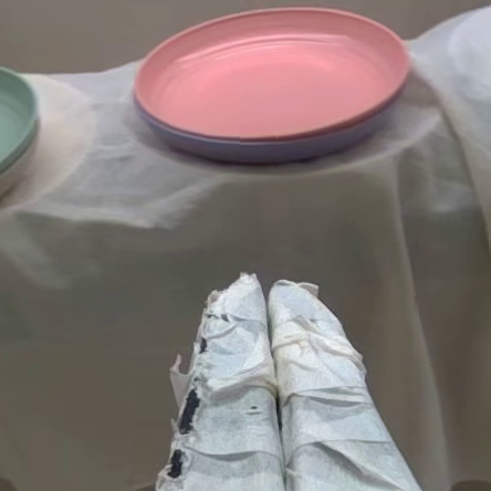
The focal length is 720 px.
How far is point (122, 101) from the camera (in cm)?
56.4
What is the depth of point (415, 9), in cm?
73.3
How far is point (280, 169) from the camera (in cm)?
46.8
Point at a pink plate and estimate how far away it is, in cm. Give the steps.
Position in the image: (275, 73)
Opposite edges: (135, 84), (408, 64)
Apparent size = sqrt((408 - 135)^2 + (84 - 64)^2) = 274 px
Real size: about 20.2 cm
Distance = focal length * real size / apparent size = 720 * 20.2 / 274 = 53.1 cm
